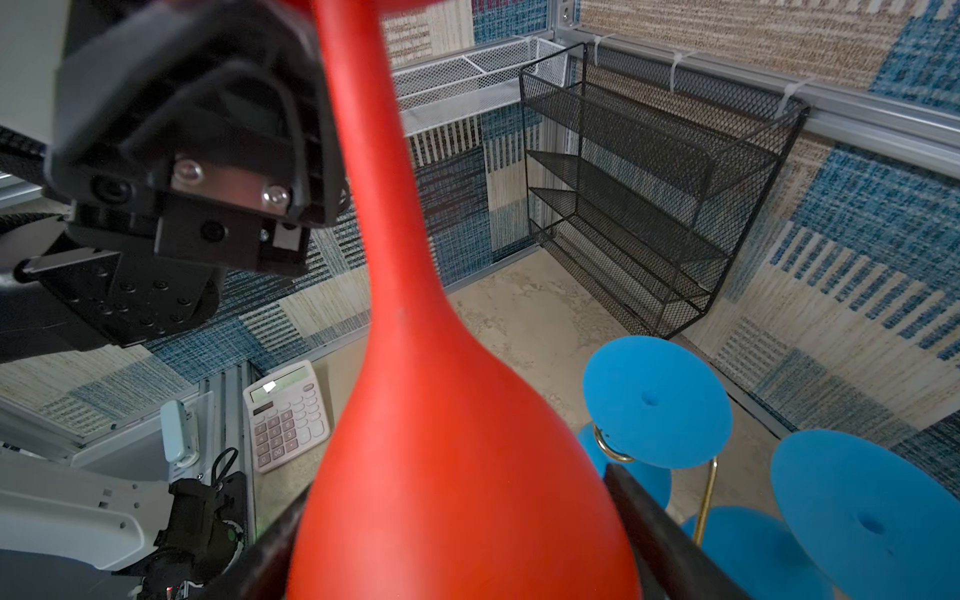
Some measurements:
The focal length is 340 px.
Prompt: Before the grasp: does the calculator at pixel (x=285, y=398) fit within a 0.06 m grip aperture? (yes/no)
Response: no

